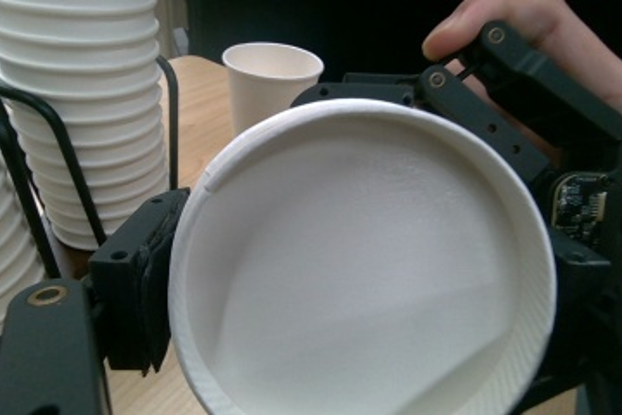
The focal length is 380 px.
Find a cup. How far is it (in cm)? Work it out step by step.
Pixel: (258, 90)
Endpoints: (231, 90), (318, 77)
Apparent span = sqrt((318 - 231)**2 + (90 - 77)**2) = 88 px
Physical span ~ 7.4 cm
Depth = focal length * physical span / apparent span = 380 * 7.4 / 88 = 32.0 cm
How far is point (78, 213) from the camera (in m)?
0.243
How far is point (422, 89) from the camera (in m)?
0.121
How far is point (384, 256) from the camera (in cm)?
7.7
